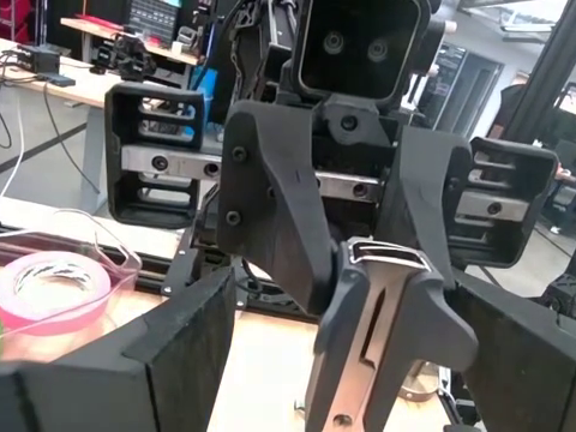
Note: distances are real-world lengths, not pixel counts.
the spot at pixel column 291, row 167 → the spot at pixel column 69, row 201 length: 259.1 centimeters
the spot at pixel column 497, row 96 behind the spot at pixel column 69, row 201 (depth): 211.8 centimeters
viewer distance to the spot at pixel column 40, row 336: 43.0 centimeters
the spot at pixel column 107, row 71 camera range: 211.8 centimeters
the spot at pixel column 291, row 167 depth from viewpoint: 12.1 centimeters
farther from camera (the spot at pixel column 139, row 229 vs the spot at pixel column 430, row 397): the spot at pixel column 139, row 229
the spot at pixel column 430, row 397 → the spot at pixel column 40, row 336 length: 50.3 centimeters
